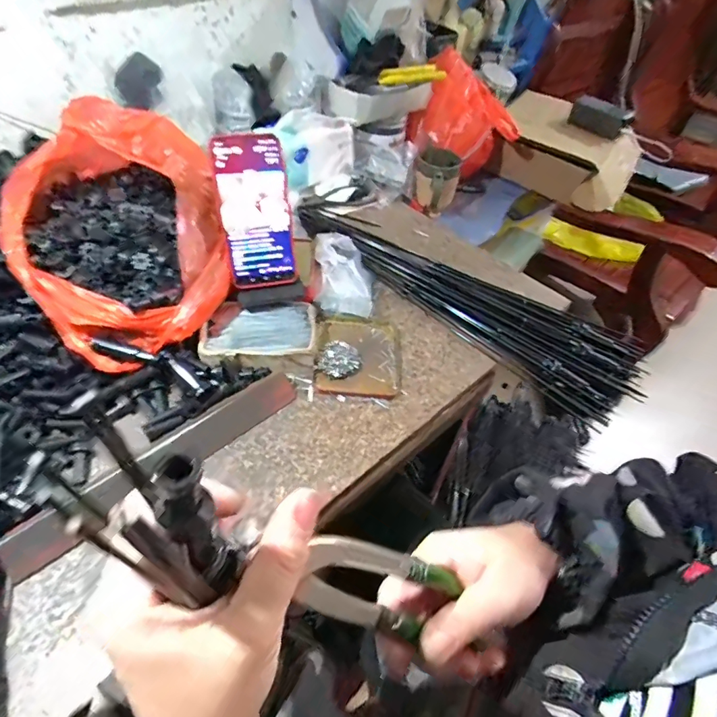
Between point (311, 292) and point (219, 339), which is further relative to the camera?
point (311, 292)

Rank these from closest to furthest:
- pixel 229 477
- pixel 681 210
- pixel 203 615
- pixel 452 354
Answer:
pixel 203 615 → pixel 229 477 → pixel 452 354 → pixel 681 210

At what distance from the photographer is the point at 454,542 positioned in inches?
10.54

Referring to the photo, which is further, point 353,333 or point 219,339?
point 353,333

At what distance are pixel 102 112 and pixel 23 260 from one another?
203mm

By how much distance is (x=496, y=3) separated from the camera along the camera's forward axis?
1090 mm

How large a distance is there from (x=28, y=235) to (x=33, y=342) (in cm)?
11.1

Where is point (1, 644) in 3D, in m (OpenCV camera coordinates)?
(-0.264, 0.211, 0.333)

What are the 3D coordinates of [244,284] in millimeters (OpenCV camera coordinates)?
(-135, -87, 532)

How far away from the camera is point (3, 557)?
1.190 feet

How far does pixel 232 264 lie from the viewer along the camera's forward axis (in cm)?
52.1

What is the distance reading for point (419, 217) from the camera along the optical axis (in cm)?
81.4

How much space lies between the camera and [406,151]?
83.9 centimetres

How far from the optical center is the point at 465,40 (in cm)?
117.1

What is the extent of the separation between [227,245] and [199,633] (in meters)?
0.43

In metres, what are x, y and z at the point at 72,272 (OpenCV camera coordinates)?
(-0.302, -0.091, 0.477)

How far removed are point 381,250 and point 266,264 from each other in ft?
0.66

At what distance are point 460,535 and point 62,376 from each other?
41.8 centimetres

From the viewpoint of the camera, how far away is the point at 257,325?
1.754ft

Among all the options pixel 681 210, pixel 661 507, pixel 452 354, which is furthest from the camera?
pixel 681 210

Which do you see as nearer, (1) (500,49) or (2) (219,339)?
(2) (219,339)

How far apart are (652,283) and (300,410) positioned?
1.37m

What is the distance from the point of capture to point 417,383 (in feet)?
1.79
